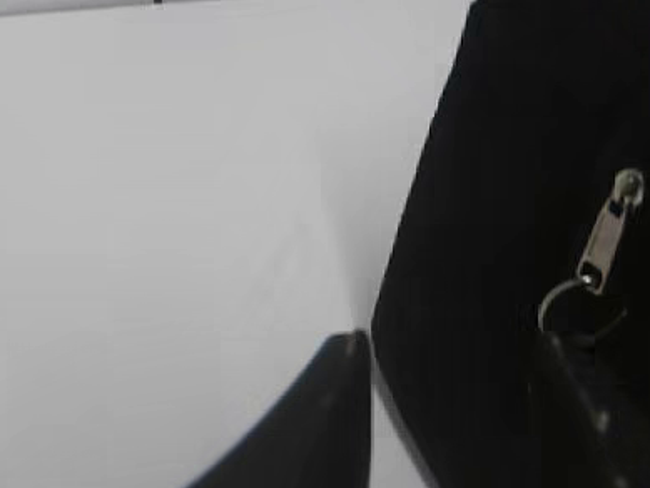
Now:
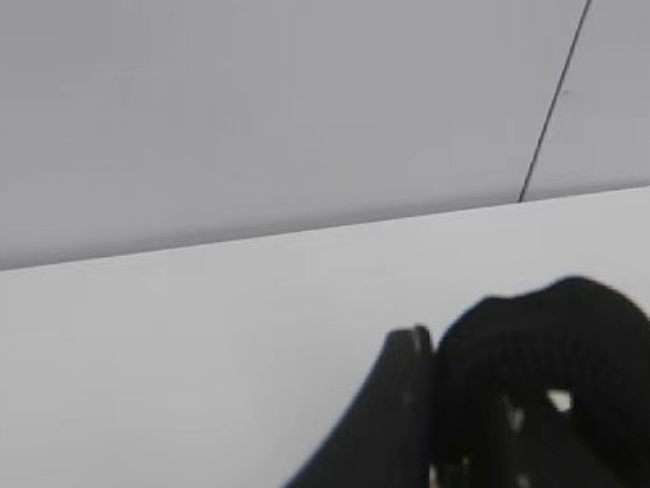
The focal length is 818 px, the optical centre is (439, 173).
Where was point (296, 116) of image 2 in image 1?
out of view
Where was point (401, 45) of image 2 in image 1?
out of view
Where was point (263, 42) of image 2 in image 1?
out of view
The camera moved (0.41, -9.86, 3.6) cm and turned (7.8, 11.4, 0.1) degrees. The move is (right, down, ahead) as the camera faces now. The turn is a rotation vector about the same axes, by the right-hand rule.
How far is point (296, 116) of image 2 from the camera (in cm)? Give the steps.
Match in image 1: out of view, so can't triangulate
Depth: about 51.2 cm
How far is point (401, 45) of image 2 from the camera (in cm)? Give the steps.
Match in image 1: out of view, so can't triangulate
Depth: about 51.9 cm
